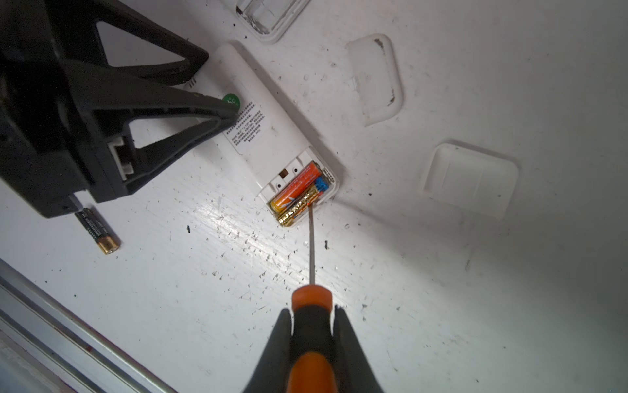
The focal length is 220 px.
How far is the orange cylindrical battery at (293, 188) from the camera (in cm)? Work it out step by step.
Physical size: about 4.2 cm
Edges: (272, 209), (317, 166)
Apparent size = sqrt((317 - 272)^2 + (209 - 166)^2) = 62 px
Distance = focal length * physical size / apparent size = 220 * 4.2 / 62 = 14.9 cm
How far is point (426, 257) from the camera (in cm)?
16.2
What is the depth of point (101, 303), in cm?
20.3
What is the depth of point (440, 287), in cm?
16.2
